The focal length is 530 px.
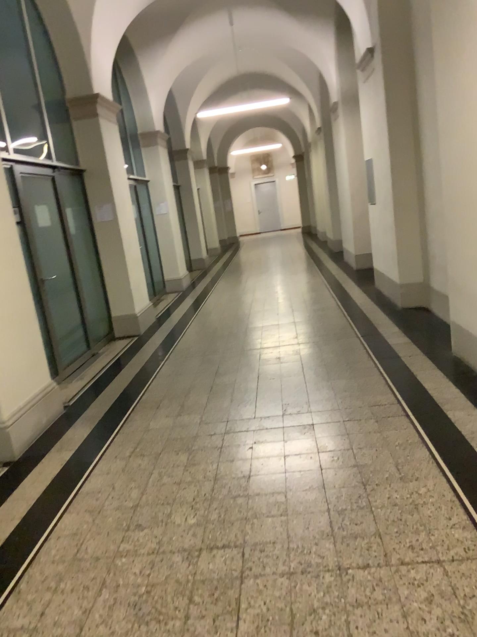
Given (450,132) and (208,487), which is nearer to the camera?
(208,487)

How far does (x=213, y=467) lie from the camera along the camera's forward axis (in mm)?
3115

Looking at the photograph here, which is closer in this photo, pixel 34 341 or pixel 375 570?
pixel 375 570

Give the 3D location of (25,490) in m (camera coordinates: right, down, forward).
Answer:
(-1.27, 1.06, 3.15)

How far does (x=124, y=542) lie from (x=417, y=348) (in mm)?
3121

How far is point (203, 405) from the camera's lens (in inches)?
162

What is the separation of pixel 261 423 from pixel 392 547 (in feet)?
4.99

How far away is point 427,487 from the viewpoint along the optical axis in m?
2.61

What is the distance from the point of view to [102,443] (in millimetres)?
3701

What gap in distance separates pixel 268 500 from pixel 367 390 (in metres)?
1.53

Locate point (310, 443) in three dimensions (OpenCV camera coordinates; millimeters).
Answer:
(450, 807, 3252)

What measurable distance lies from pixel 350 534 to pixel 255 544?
42 cm

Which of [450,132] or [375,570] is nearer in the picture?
[375,570]

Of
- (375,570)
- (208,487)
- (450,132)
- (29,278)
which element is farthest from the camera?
(29,278)

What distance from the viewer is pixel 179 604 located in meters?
2.07

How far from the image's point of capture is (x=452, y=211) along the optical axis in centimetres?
408

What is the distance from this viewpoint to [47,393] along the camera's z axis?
13.7 feet

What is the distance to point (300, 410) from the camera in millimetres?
3760

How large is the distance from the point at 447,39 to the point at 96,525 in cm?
390

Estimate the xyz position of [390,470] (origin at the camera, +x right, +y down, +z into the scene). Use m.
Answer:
(0.81, 0.84, 2.82)

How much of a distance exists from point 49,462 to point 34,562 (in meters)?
1.09

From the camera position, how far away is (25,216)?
435cm

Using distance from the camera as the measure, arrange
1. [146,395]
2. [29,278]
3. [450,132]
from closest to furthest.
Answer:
[450,132] → [29,278] → [146,395]
